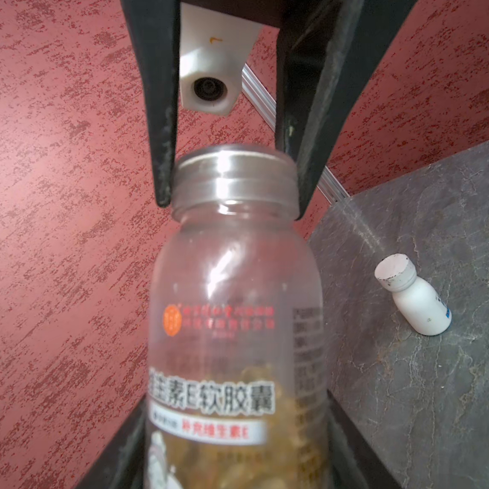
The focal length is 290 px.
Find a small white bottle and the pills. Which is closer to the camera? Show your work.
Small white bottle: at (416, 298), depth: about 25.6 cm
Pills: at (254, 470), depth: about 6.0 cm
Compare the depths: 6.0 < 25.6
Closer: pills
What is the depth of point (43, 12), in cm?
51.2
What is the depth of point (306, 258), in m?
0.081
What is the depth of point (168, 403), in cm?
6.7
